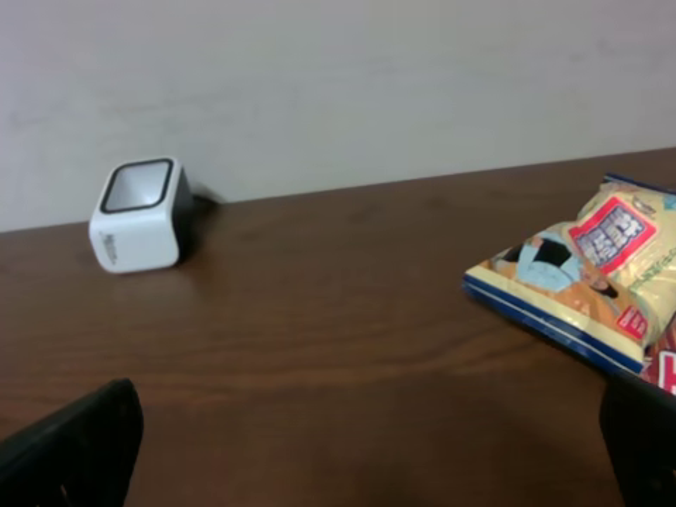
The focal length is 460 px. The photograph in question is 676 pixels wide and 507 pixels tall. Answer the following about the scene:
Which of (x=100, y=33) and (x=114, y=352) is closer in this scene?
(x=114, y=352)

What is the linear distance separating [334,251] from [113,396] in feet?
1.324

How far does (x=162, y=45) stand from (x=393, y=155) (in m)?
0.309

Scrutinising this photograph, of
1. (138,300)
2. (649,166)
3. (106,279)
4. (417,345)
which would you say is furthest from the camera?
(649,166)

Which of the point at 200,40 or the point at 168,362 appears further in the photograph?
the point at 200,40

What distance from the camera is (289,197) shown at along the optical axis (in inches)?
24.89

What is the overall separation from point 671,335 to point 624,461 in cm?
24.3

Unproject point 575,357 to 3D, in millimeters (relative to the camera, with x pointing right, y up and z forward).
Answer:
(167, -73, 312)

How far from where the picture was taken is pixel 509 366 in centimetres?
31.6

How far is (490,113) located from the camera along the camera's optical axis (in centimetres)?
58.0

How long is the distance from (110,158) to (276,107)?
0.230 m

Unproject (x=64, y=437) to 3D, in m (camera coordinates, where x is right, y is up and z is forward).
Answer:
(-0.042, -0.029, 0.073)

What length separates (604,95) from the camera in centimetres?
56.6

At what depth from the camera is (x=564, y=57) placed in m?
0.544

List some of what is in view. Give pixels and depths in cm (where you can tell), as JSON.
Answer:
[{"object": "bag", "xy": [614, 268]}, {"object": "scanner", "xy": [138, 213], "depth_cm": 48.9}]

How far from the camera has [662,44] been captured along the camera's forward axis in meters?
0.535

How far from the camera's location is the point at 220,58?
1.797 feet

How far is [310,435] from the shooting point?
0.962 ft
